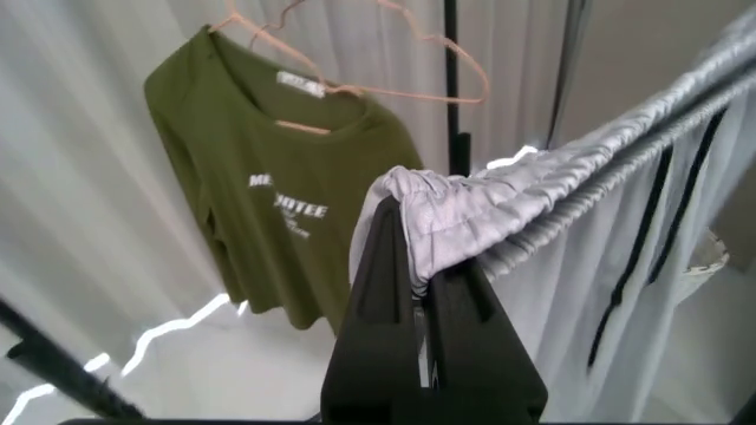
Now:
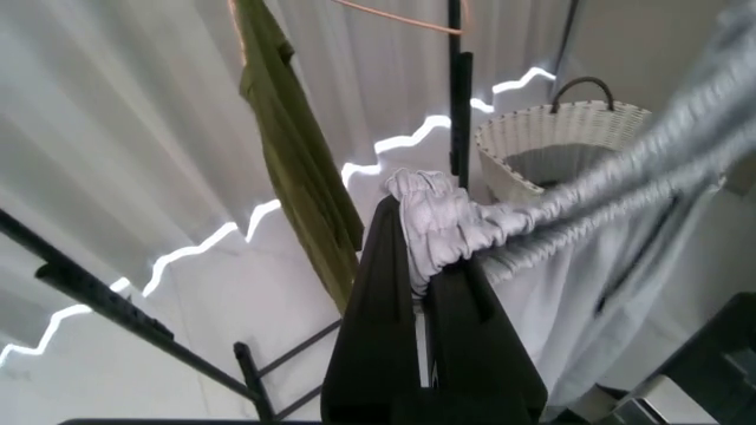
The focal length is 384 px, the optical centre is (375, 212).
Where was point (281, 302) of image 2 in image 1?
[272, 383]
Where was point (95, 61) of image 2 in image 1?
[104, 135]
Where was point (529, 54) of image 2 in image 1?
[521, 134]
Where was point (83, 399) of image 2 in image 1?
out of view
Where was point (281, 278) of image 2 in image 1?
[273, 355]
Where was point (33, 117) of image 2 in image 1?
[36, 186]
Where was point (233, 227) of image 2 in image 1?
[225, 299]
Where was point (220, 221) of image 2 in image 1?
[212, 292]
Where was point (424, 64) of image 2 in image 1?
[421, 141]
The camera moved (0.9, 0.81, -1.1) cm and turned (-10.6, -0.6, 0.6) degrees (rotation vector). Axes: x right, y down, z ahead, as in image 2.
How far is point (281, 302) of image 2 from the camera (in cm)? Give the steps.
In image 1: (272, 383)
Lens distortion: small
With the camera's turn undone = (272, 383) rotated by (10.6, 0.6, -0.6) degrees = (284, 304)
Shift in x = 284 - 281 = 3 px, too small to triangulate
Depth ≈ 127.2 cm
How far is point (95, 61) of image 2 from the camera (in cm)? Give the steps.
In image 1: (104, 135)
Lens distortion: small
With the camera's turn undone = (104, 135) rotated by (10.6, 0.6, -0.6) degrees = (94, 61)
Shift in x = 94 - 95 = -1 px, too small to triangulate
Depth ≈ 95.0 cm
